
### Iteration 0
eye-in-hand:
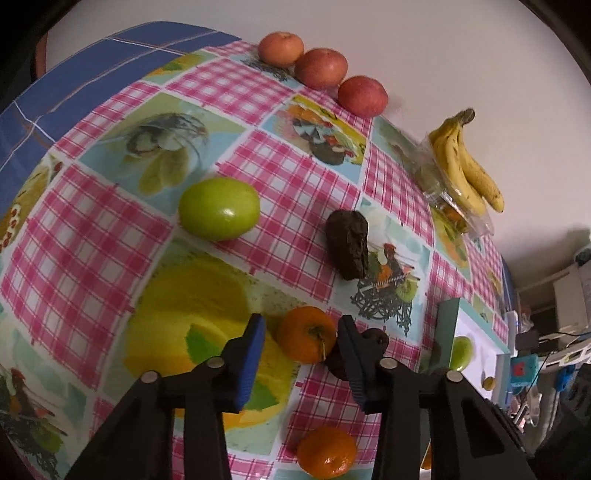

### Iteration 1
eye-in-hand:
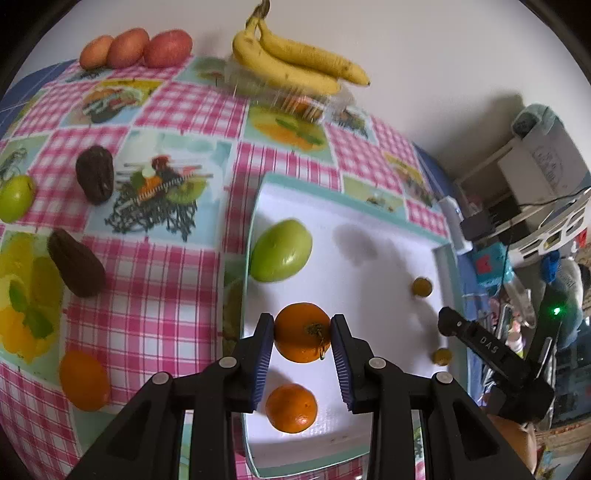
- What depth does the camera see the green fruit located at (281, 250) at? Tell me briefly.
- That's 14.8 cm.
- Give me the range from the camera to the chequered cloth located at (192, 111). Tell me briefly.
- 19.3 cm.
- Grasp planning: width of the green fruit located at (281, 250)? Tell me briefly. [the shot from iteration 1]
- About 3.6 cm, judging by the image.
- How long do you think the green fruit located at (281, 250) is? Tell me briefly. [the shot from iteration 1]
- Probably 5.1 cm.
